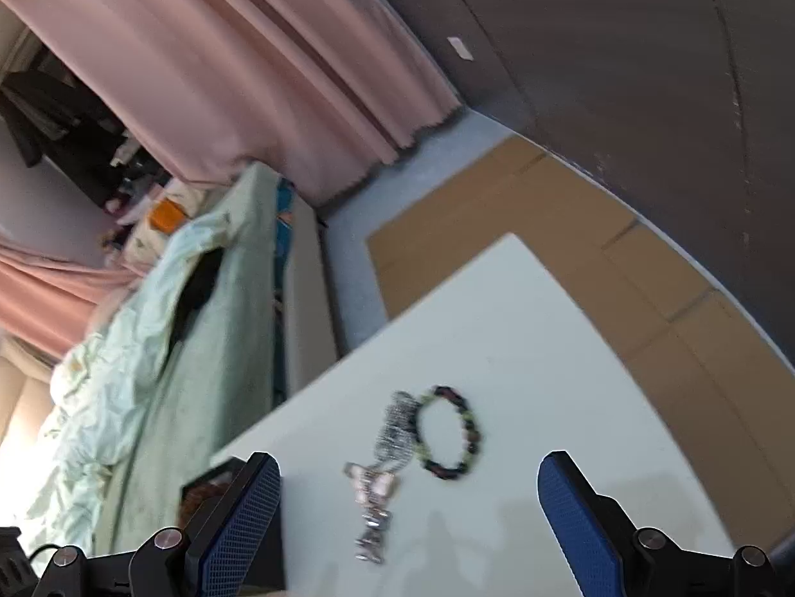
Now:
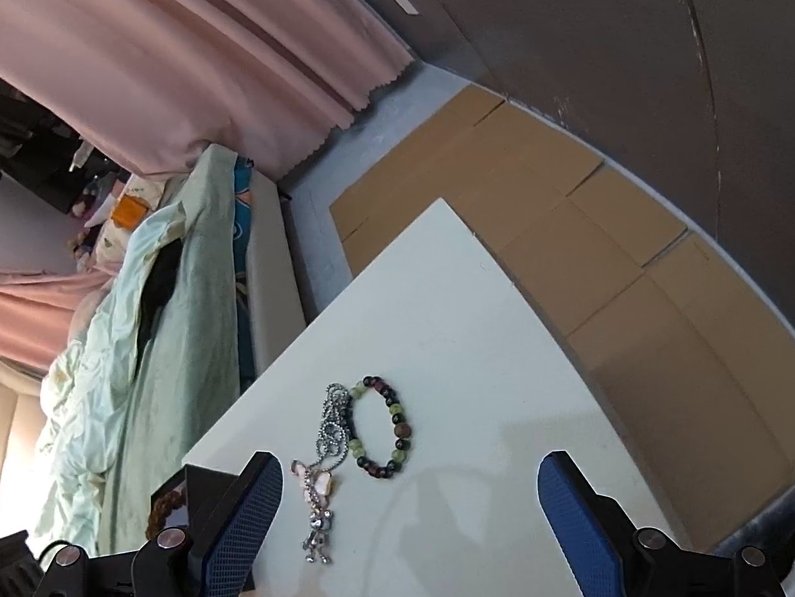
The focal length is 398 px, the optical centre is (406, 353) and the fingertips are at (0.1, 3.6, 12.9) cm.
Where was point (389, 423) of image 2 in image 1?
[458, 429]
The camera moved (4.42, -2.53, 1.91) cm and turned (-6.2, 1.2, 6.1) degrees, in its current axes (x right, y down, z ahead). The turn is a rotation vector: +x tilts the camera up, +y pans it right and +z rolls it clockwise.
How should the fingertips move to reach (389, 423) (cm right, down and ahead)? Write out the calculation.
Same point in image 1: (458, 429)
Lens distortion: small
Without the rotation = (458, 429) rotated by (6.2, -1.2, -6.1) degrees = (454, 380)
Parallax in x = 454 - 389 = 65 px
Pixels from centre = 454 - 406 = 48 px
Depth = (focal length × move right - pixels from centre × move ahead) / parallax = (398 × 4.42 - 48 × 1.91) / 65 = (1759.16 - 91.68) / 65 = 1667.48 / 65 = 25.7 cm
Right of the camera = (x - centre x) × depth / focal length = (389 - 406) × 25.7 / 398 = -1.1 cm
Down from the camera = (y - centre y) × depth / focal length = (423 - 353) × 25.7 / 398 = 4.5 cm
From the fingertips = (right, down, depth) - fingertips = (-1.1, 4.5, 25.7) - (0.1, 3.6, 12.9) = (-1.2, 0.9, 12.8) cm
Is that point where the fingertips would close? no
